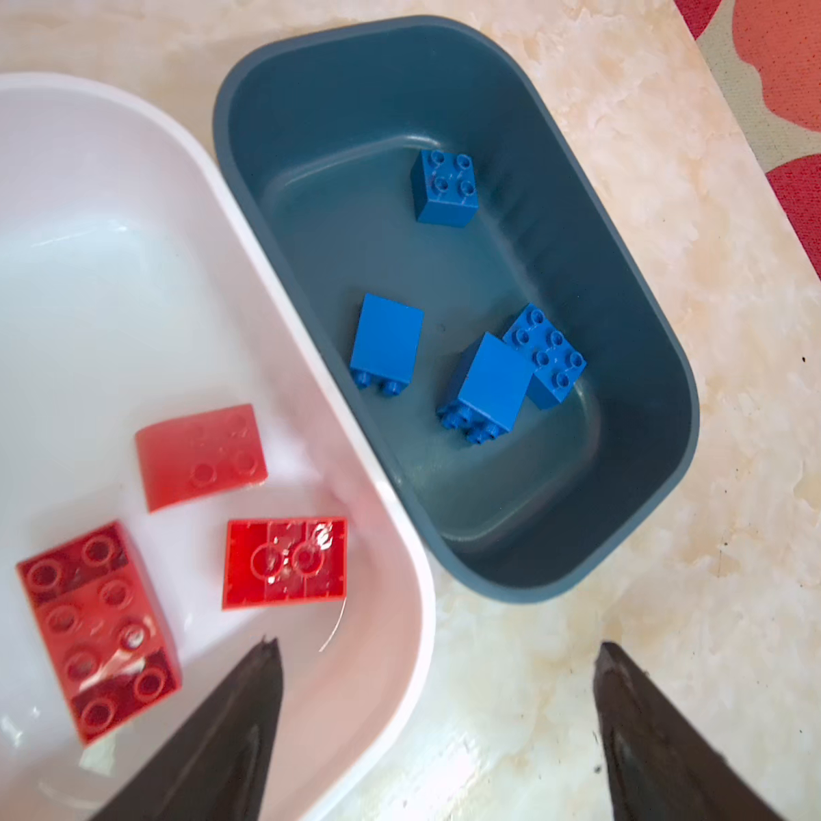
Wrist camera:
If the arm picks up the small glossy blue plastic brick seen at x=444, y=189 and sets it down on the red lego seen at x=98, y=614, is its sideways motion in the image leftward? yes
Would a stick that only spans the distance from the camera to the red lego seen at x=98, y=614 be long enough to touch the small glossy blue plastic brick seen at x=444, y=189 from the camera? no
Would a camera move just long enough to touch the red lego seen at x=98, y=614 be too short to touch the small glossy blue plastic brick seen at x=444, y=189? yes
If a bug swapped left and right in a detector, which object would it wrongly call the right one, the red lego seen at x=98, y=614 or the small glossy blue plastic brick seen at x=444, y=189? the red lego
